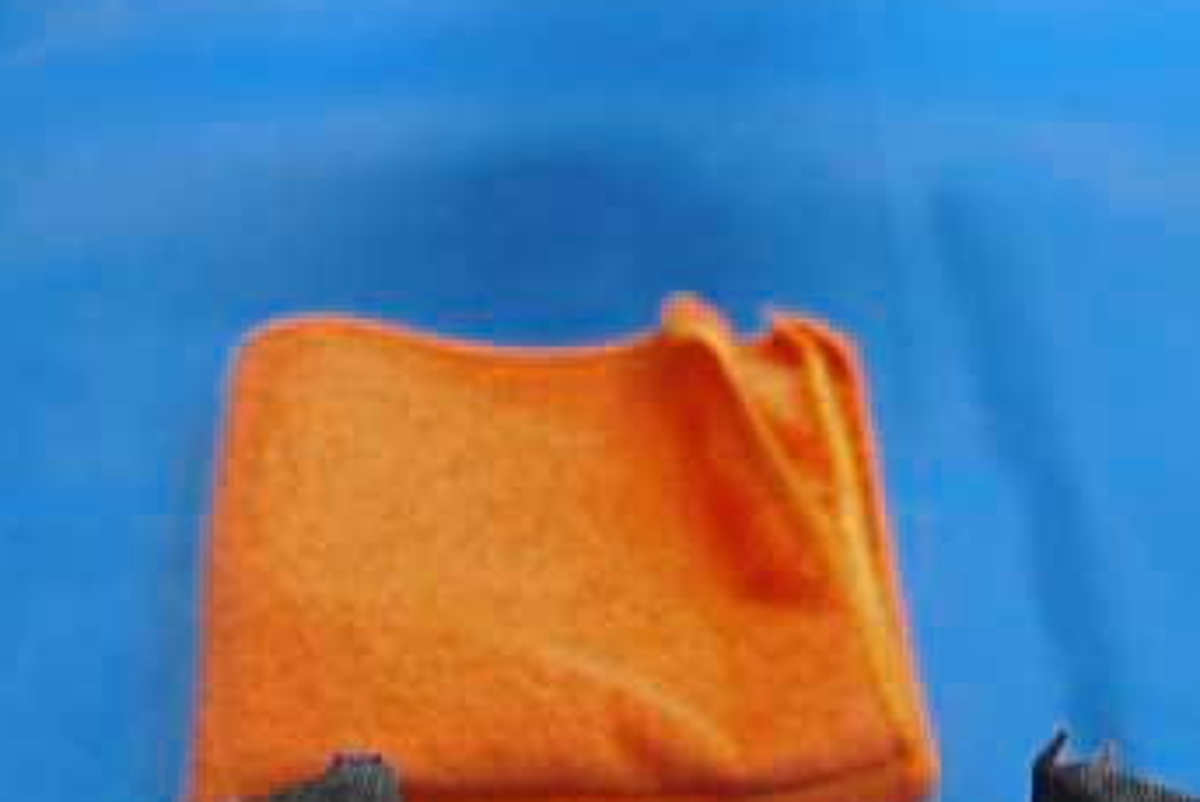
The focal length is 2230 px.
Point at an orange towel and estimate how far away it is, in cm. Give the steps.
Location: (579, 583)
Opposite edges: (207, 596), (889, 559)
Span in pixels = √((889 - 207)² + (596 - 559)²) = 683 px
True span ≈ 14.2 cm
Distance from the camera = focal length × true span / span in pixels = 2230 × 14.2 / 683 = 46.4 cm
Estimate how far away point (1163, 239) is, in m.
0.575
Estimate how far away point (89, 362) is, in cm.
54.2
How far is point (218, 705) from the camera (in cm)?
43.4
